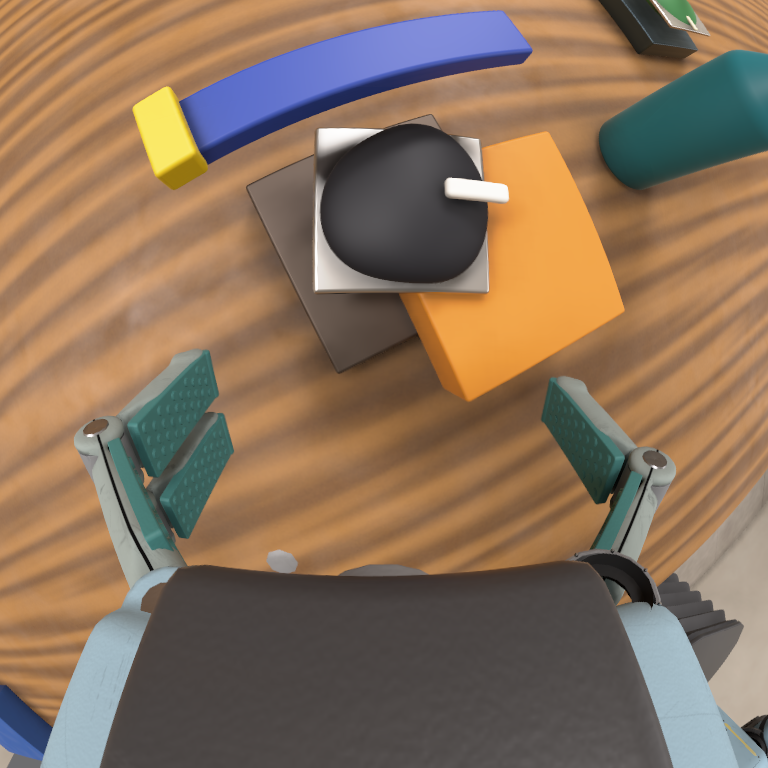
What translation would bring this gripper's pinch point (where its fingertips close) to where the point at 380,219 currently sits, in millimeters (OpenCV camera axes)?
(-1, -67, -1)

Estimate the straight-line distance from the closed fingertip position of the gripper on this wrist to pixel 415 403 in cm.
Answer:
10.8

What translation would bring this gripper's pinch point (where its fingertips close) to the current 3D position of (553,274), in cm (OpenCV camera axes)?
(8.5, -6.1, 3.8)

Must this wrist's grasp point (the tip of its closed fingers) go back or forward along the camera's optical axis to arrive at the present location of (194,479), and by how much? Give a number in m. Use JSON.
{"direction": "back", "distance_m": 0.025}

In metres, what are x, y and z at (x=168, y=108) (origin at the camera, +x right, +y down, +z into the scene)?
(-0.068, -0.087, 0.083)

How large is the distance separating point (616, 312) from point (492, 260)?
0.267ft

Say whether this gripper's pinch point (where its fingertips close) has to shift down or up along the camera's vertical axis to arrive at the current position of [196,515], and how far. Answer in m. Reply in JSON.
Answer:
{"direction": "down", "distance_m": 0.037}

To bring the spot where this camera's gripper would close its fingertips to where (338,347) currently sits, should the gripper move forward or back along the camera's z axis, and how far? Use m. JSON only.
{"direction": "forward", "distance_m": 0.069}

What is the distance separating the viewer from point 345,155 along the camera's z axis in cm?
13.5

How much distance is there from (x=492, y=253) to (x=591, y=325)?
0.07 meters

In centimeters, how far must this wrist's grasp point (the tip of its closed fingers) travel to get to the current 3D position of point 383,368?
10.1

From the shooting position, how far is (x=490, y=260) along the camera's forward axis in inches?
6.51

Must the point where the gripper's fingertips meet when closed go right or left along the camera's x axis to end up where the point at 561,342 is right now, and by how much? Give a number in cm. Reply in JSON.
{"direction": "right", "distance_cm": 9.0}

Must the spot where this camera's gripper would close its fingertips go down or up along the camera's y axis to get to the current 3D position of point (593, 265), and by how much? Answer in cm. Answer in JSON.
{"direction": "up", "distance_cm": 6.9}

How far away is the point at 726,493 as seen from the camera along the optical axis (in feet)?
1.04

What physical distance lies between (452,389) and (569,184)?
0.13 meters

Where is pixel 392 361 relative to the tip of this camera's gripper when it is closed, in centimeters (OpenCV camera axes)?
(0.5, -2.0, 10.0)

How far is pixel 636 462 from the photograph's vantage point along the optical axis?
0.08 m

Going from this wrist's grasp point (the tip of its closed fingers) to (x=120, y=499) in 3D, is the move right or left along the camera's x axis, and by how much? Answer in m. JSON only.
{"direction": "left", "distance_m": 0.050}

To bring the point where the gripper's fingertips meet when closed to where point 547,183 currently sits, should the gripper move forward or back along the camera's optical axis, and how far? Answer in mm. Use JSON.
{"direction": "forward", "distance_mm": 30}
